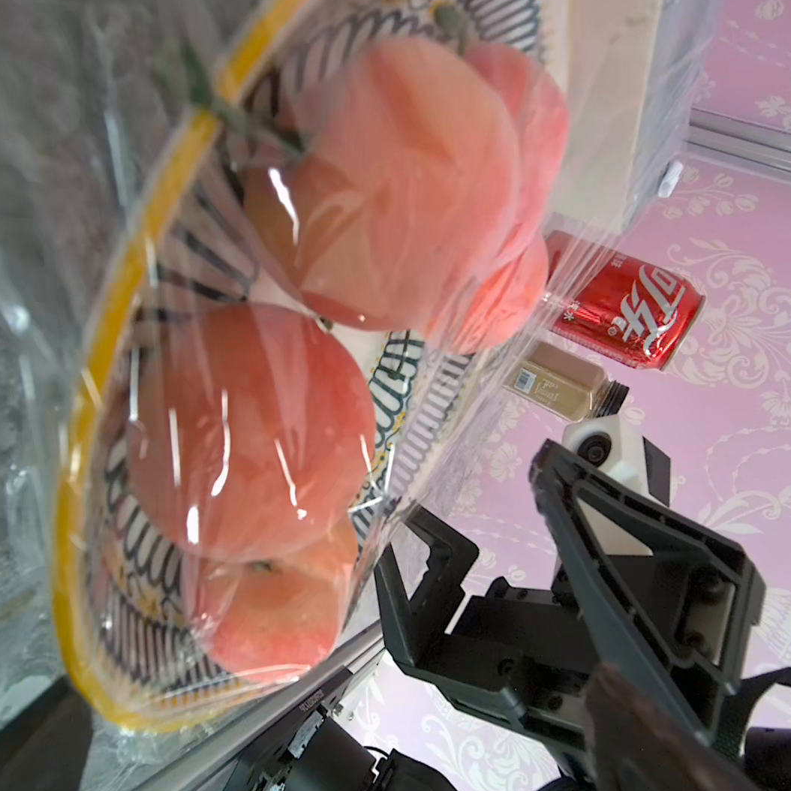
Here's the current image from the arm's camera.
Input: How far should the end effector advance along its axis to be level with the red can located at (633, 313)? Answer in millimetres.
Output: Around 267 millimetres to go.
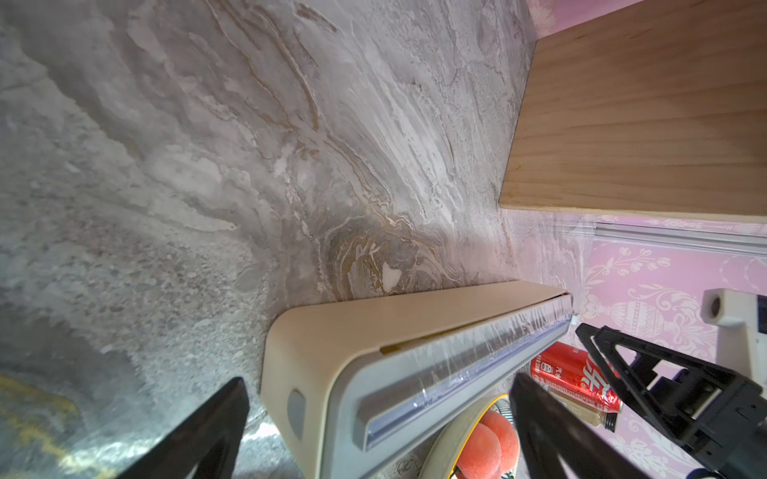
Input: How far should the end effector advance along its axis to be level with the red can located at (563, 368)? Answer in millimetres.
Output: Around 206 millimetres to go.
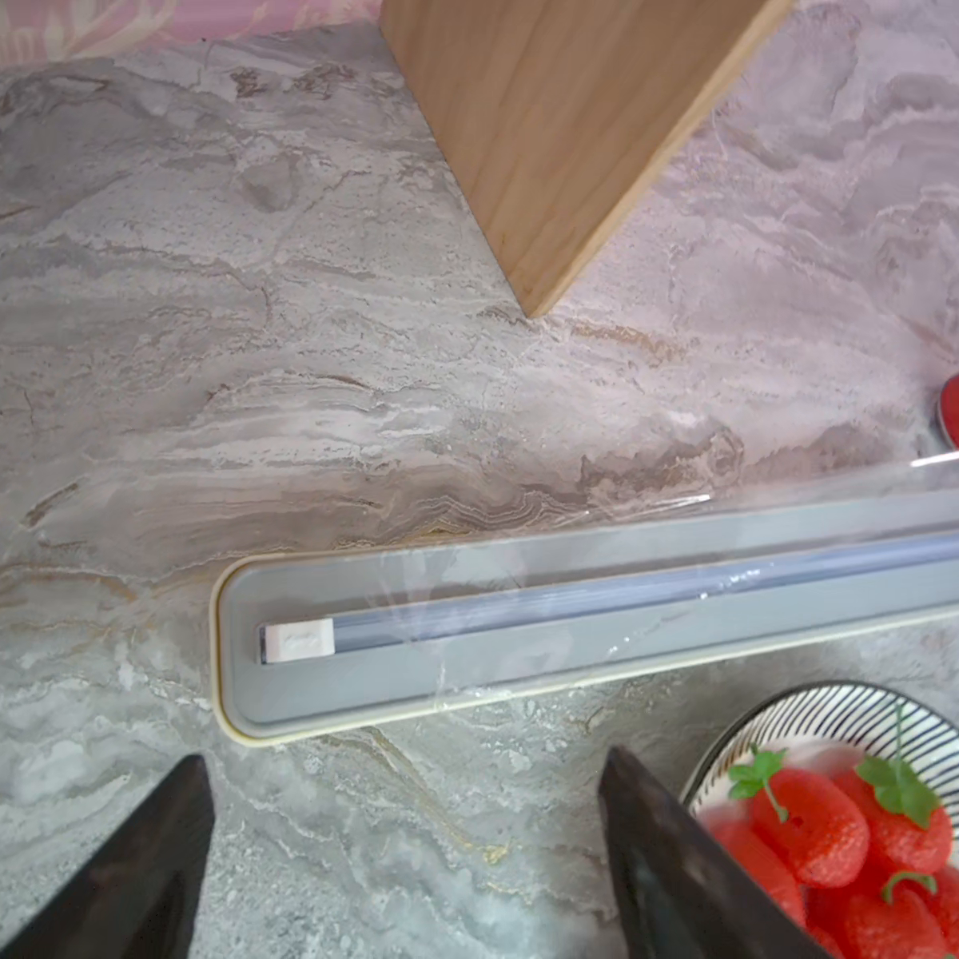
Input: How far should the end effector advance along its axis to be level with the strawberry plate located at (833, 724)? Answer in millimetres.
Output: Around 104 millimetres to go.
